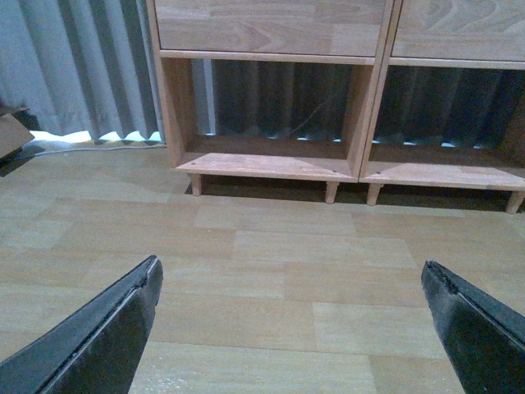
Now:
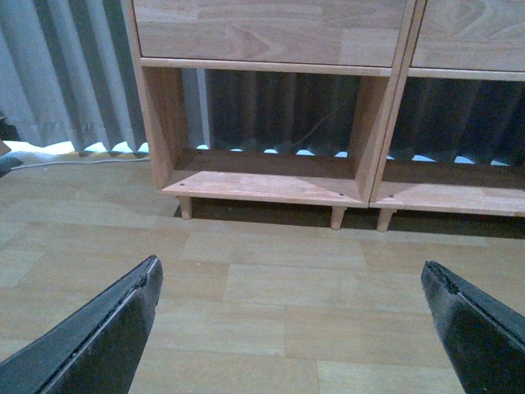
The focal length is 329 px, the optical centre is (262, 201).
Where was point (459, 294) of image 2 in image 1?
on the gripper
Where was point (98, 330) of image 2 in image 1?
on the gripper
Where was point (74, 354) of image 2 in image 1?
on the gripper
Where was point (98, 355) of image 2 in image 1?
on the gripper
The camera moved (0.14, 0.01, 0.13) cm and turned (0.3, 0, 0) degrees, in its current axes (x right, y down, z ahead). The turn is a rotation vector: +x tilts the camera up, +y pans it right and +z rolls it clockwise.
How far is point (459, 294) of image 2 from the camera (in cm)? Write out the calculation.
Same point in image 1: it moves with the camera, so can't triangulate
Depth by eye ≈ 8.5 cm
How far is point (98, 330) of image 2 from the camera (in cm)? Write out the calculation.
Same point in image 1: it moves with the camera, so can't triangulate
Depth by eye ≈ 6.9 cm
